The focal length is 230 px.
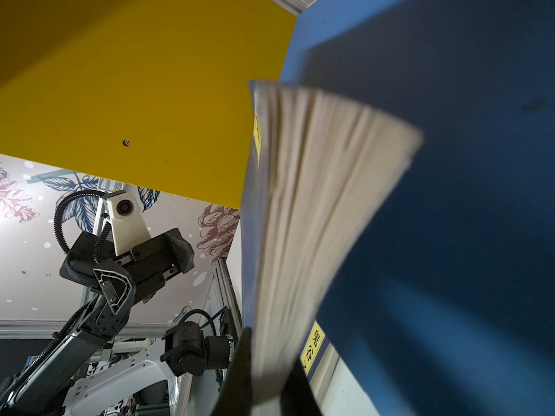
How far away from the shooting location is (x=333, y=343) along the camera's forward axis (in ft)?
0.38

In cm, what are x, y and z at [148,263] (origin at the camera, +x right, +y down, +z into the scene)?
(-18.9, 7.7, 33.4)

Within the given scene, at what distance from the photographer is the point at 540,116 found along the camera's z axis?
67 millimetres

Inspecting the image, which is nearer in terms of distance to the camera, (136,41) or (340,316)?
(340,316)

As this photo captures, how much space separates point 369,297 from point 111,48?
25.8 cm

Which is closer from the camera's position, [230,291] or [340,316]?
[340,316]

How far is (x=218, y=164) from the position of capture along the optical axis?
0.828 ft

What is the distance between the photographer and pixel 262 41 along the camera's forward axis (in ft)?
0.76

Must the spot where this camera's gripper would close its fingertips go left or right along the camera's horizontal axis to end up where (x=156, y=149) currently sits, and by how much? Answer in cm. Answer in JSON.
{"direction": "left", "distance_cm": 11.4}

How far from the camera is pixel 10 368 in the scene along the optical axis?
714 millimetres

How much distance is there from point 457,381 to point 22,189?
854 millimetres

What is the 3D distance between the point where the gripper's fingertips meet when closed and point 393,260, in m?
0.06

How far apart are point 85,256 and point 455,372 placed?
17.99 inches

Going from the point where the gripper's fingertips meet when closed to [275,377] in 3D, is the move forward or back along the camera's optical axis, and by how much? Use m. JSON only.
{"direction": "back", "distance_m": 0.022}

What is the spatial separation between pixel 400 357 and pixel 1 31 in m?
0.31

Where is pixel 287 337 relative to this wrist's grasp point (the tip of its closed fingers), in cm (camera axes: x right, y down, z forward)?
(0.9, -0.9, -1.7)

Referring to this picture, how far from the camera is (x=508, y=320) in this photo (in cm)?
6.6

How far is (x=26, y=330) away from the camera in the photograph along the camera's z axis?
64.9cm

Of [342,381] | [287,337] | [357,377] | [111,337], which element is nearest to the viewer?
[287,337]

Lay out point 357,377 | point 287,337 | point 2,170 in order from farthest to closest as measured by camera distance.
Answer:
point 2,170 > point 357,377 > point 287,337

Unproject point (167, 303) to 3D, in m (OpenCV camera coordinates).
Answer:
(-0.388, 0.315, 0.807)

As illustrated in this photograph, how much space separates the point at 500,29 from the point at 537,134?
3.7cm

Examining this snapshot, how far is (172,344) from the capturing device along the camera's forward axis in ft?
1.59

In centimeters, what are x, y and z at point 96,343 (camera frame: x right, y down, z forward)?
(-30.6, 21.4, 38.0)

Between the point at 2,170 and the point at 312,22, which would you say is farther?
the point at 2,170

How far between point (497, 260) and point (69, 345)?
542mm

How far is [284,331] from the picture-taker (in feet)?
0.25
